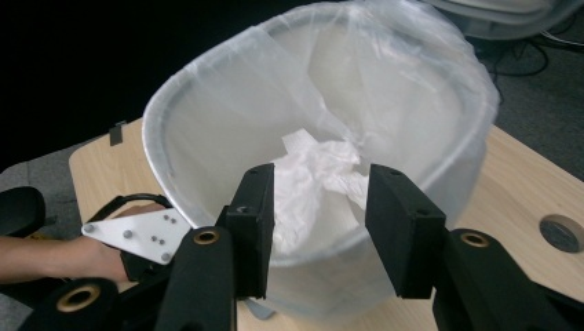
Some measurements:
Looking through the camera, the point at (225, 80) is about 23.6cm away.
The point at (223, 188) lies at roughly 26.0cm from the camera.
In this photo, of the point at (342, 244) and the point at (193, 116), the one closer to the camera is the point at (342, 244).
Measured in 3D, the distance from the point at (320, 264) to the point at (342, 244) is 1.5cm.
When the point at (362, 14) and the point at (320, 264) are compared by camera distance, the farther is the point at (362, 14).
Looking through the camera, the point at (369, 102) is about 27.6cm away.
